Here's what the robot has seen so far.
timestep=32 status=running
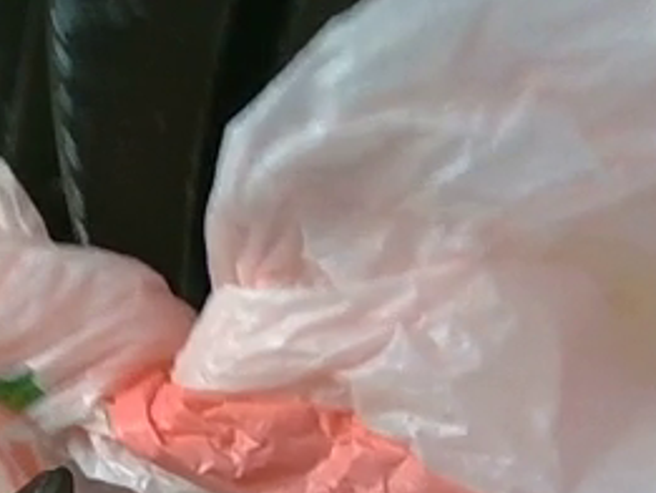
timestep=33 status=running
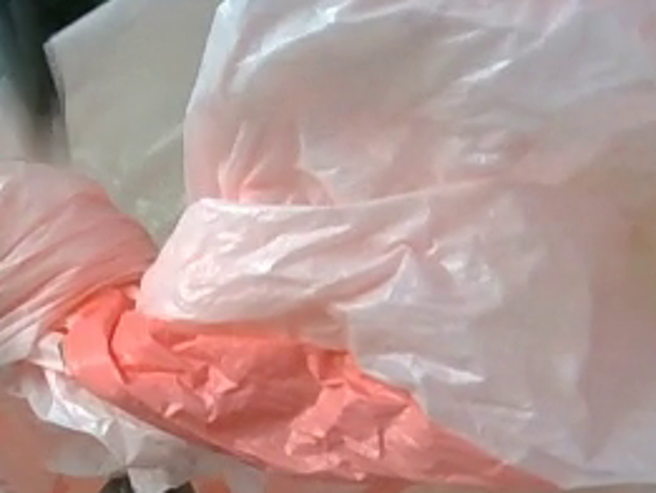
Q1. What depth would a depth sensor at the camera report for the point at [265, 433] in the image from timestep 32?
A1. 12.0 centimeters

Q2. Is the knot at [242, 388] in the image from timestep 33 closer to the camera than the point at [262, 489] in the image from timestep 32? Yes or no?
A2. yes

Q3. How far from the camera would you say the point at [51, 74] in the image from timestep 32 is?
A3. 12.2 centimeters

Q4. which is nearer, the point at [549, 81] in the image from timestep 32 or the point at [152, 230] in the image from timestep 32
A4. the point at [549, 81] in the image from timestep 32

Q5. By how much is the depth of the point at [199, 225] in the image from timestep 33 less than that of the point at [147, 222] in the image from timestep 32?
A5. 3.8 centimeters

